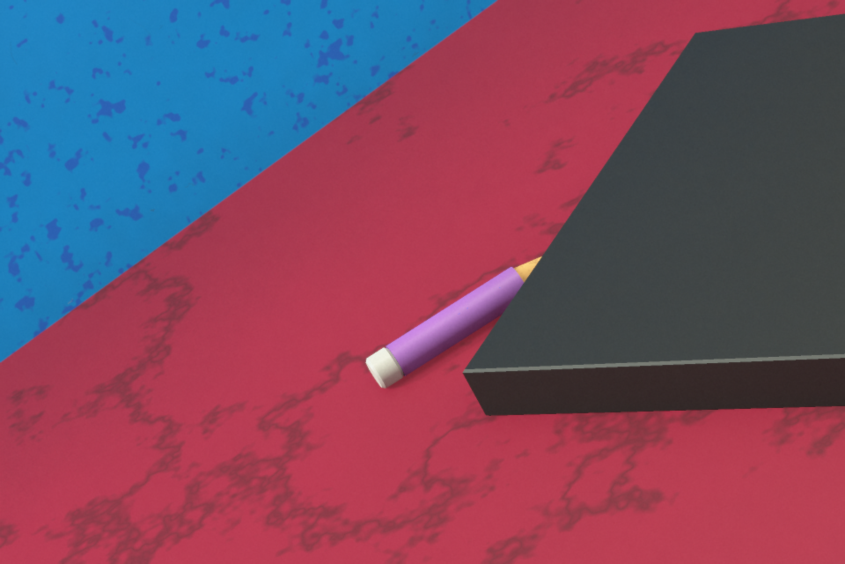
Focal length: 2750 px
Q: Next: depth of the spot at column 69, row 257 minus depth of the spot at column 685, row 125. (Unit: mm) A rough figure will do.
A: 295
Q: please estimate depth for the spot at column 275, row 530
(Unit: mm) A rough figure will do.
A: 912
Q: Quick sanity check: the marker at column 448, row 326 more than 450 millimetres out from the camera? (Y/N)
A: Y.
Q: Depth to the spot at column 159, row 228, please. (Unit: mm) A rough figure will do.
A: 1282
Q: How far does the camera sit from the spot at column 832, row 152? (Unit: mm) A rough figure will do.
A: 909
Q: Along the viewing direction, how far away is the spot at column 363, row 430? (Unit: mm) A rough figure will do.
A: 939
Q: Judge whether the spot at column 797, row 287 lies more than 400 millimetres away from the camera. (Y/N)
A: Y.
